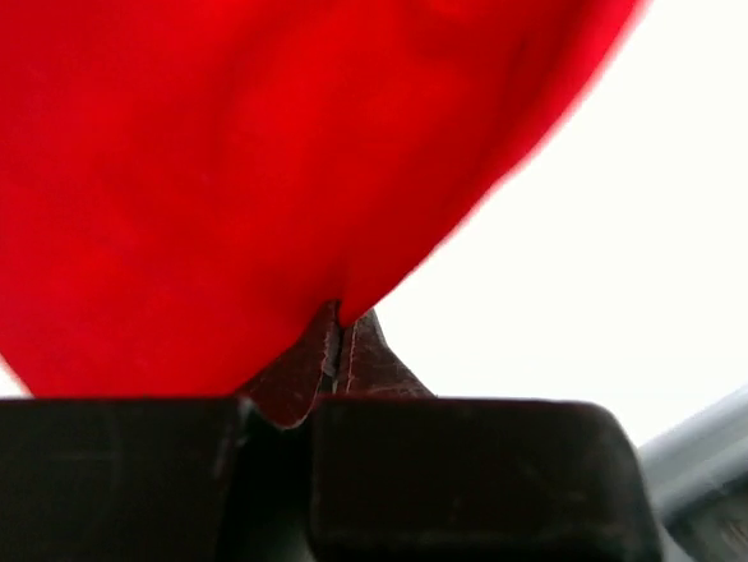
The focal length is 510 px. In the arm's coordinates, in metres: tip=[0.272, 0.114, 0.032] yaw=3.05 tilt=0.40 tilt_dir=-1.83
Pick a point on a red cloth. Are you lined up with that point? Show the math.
Red cloth: pixel (226, 139)
Going straight down, the gripper lands at: (353, 273)
Offset right in the picture ≈ -0.035 m
Offset up in the picture ≈ 0.049 m
Picture right, in the arm's axes = (cos(yaw), sin(yaw)) = (cos(3.05), sin(3.05)) = (-0.996, 0.091)
Picture up, in the arm's axes = (-sin(yaw), cos(yaw)) = (-0.091, -0.996)
Move = offset right × picture right + offset up × picture up = -0.035 × (-0.996, 0.091) + 0.049 × (-0.091, -0.996) = (0.030, -0.052) m
Target = tip + move = (0.272, 0.114) + (0.030, -0.052) = (0.302, 0.062) m
Length of the move = √(0.030² + (-0.052)²) = 0.060 m
Lined up (within 0.02 m)? 0.060 ≥ 0.02, so no
